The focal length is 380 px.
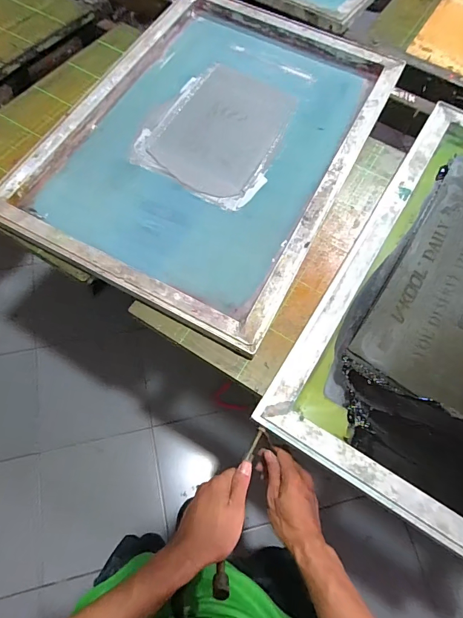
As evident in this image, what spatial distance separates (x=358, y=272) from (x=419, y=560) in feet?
3.96

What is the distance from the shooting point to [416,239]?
0.69m

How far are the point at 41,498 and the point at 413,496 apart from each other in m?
1.34

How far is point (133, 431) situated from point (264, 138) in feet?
3.84

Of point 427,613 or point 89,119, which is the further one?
point 427,613

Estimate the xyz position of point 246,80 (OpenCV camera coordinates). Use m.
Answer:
(0.033, -0.510, 0.843)

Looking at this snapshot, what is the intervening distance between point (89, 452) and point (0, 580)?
463 millimetres

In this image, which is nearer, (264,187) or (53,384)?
(264,187)

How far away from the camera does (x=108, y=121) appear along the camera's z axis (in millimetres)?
753

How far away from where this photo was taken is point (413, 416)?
547 millimetres

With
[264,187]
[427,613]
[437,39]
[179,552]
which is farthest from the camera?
[427,613]

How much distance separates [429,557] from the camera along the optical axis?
1276mm

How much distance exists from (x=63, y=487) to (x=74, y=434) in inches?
7.44

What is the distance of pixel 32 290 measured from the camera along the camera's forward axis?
5.385 feet

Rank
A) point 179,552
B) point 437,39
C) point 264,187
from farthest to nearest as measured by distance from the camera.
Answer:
point 437,39, point 264,187, point 179,552

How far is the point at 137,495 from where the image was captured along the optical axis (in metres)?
1.36

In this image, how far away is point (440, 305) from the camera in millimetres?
633

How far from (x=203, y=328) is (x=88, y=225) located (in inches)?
11.48

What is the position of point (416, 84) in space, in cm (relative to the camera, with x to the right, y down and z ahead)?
(45.2, -55.1, 93.9)

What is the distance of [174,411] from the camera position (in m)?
1.48

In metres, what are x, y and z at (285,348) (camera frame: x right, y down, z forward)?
(0.085, 0.062, 0.590)

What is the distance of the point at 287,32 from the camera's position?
2.879ft

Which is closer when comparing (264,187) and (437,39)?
(264,187)
